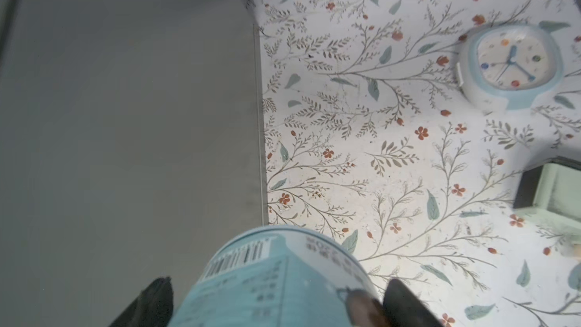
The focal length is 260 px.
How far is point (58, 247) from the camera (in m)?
0.126
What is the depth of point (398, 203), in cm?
34.5
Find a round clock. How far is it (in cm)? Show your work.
Position in the image: (510, 68)
Edges: (504, 25), (514, 109)
Span in pixels = √((514 − 504)² + (109 − 25)²) = 85 px
Actual span ≈ 10.1 cm
Depth = focal length × actual span / span in pixels = 260 × 10.1 / 85 = 30.9 cm
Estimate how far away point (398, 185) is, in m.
0.351
